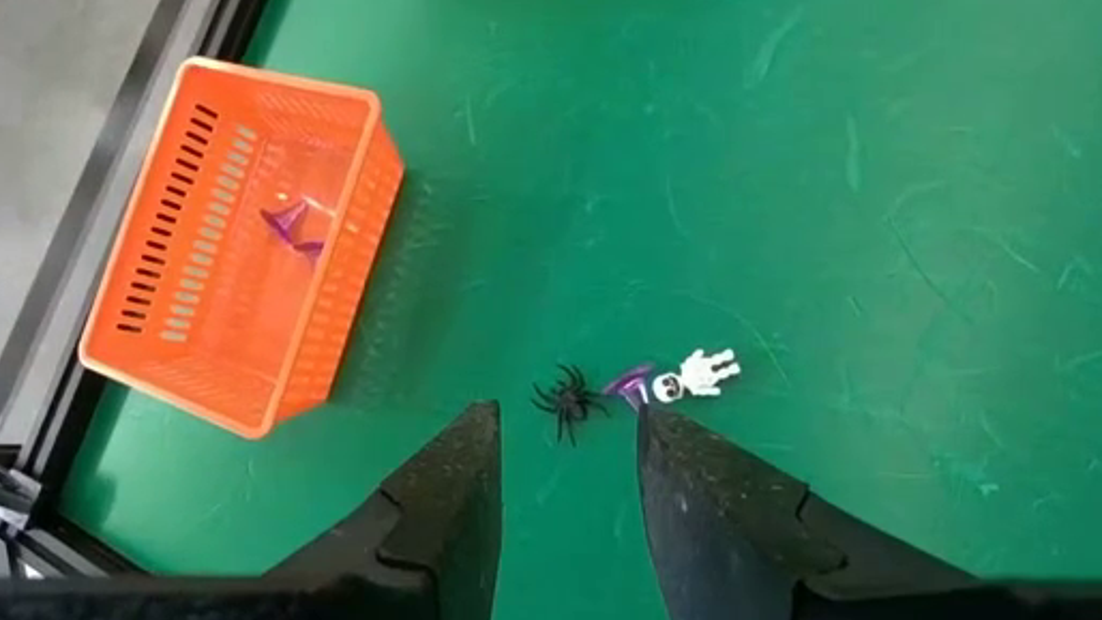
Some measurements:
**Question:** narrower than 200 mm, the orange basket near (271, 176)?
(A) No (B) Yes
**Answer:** (B) Yes

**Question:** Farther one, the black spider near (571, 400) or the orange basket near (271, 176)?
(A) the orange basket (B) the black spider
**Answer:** (A) the orange basket

